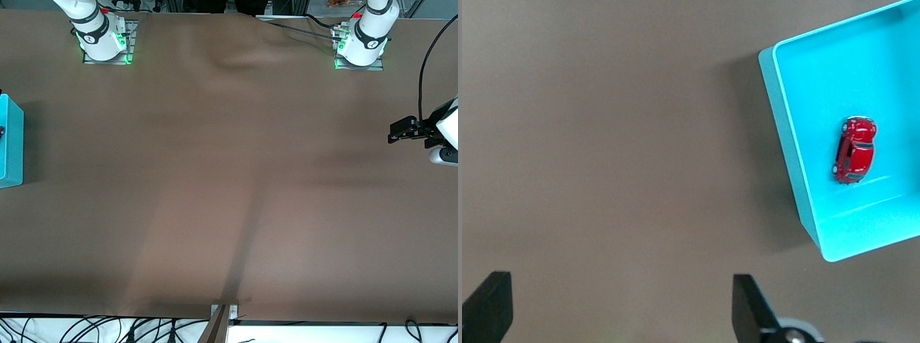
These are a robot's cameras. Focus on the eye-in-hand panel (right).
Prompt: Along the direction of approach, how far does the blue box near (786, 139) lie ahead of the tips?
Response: 37 cm

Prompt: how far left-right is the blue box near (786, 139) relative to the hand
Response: 21 cm right

